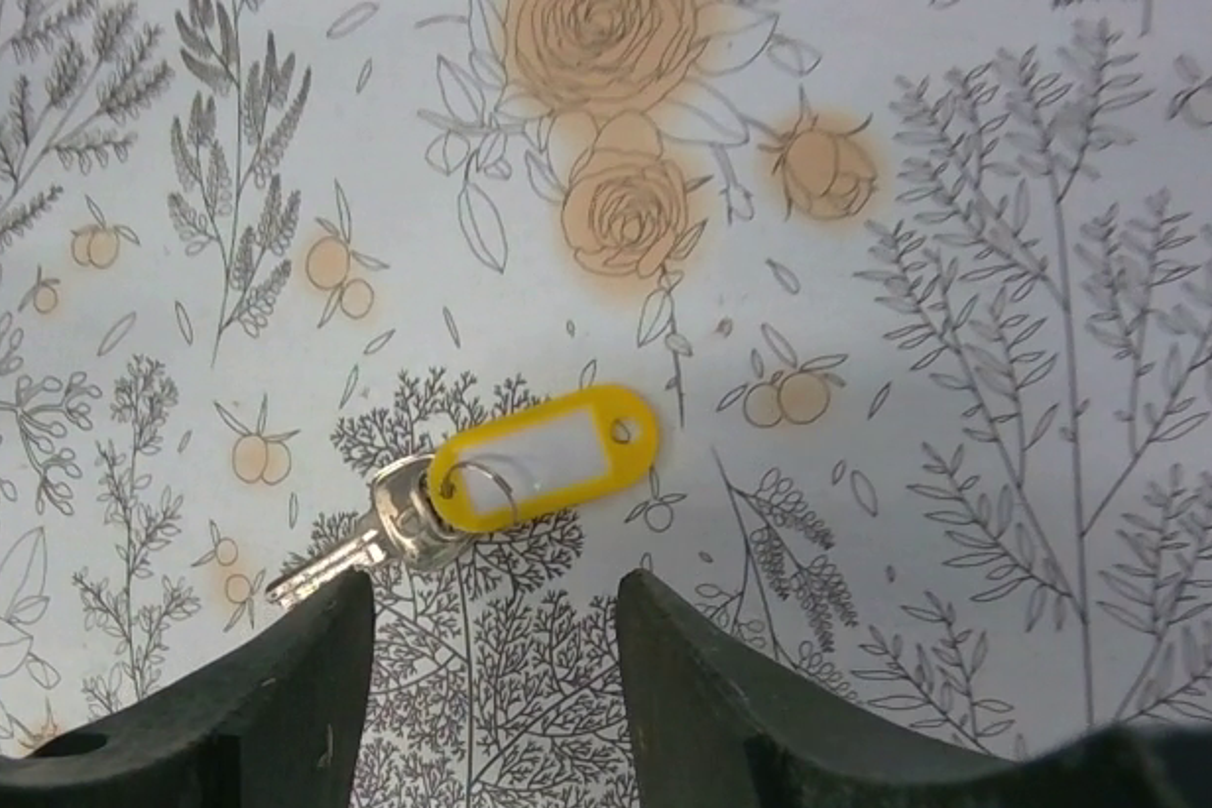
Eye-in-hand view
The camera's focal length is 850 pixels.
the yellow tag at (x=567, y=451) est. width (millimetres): 22
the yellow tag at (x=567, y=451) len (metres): 0.050
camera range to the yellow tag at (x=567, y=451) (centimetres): 17.7
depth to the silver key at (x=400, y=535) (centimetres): 18.7
